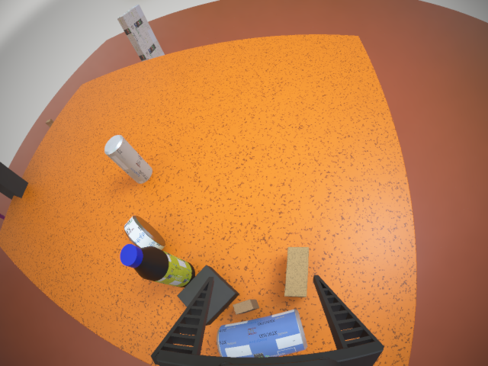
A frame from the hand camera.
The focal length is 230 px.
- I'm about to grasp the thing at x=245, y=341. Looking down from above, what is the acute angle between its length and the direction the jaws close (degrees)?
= 13
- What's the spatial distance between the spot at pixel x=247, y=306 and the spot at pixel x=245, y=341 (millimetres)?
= 52
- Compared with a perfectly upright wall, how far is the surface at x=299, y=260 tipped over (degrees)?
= 90
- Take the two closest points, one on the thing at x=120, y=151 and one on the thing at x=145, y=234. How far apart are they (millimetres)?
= 118
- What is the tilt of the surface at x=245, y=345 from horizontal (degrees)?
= 3
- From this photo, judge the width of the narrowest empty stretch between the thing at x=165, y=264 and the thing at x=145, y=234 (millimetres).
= 27
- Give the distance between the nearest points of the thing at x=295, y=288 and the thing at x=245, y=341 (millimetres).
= 19
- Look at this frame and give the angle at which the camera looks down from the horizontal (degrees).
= 57
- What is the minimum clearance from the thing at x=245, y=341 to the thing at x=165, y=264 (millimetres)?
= 99
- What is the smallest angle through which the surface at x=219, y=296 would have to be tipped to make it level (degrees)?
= 0
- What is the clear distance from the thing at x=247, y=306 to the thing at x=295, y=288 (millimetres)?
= 47
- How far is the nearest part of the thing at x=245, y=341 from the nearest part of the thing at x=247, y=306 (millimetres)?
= 13
